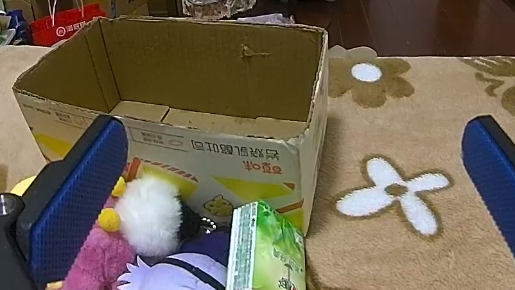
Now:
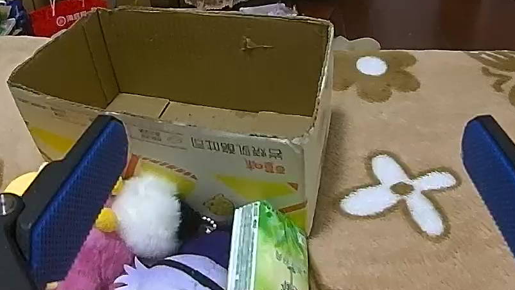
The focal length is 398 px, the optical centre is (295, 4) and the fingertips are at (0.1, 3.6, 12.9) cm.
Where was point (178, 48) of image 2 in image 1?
[179, 58]
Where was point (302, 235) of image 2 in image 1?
[299, 235]
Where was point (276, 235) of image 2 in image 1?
[273, 234]
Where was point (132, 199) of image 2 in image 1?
[134, 200]
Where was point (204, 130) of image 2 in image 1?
[204, 133]
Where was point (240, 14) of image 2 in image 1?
[238, 23]
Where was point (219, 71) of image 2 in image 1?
[218, 79]
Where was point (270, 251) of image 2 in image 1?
[268, 249]
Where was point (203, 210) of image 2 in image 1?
[203, 212]
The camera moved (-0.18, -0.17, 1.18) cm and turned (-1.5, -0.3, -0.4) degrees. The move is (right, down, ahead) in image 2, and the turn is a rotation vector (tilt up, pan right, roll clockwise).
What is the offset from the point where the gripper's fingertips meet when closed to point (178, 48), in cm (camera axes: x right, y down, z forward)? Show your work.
Match in image 1: (179, 58)
Lens distortion: small
Without the rotation = (179, 58) rotated by (1.5, 0.3, 0.4) degrees = (181, 47)
Parallax in x = 181 - 178 = 3 px, too small to triangulate
Estimated depth ≈ 36.9 cm
Right of the camera ≈ -11.3 cm
Down from the camera ≈ 4.2 cm
Offset = (right, down, depth) - fingertips = (-11.3, 4.2, 36.9) - (0.1, 3.6, 12.9) = (-11.4, 0.6, 24.0) cm
Between the fingers? no
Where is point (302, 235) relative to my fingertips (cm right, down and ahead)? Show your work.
Match in image 1: (299, 235)
Lens distortion: noticeable, but triangulation still works here
Without the rotation = (299, 235) rotated by (1.5, 0.3, 0.4) degrees = (299, 221)
Parallax in y = 221 - 235 = -14 px
Pixels from centre = 221 - 4 = 217 px
Depth = (focal length · move down - pixels from centre · move ahead) / parallax = (398 · (-0.17) - 217 · 1.18) / (-14) = (-67.66 - 256.06) / (-14) = -323.72 / (-14) = 23.1 cm
Right of the camera ≈ 0.4 cm
Down from the camera ≈ 15.3 cm
Offset = (right, down, depth) - fingertips = (0.4, 15.3, 23.1) - (0.1, 3.6, 12.9) = (0.3, 11.7, 10.2) cm
Between the fingers? no
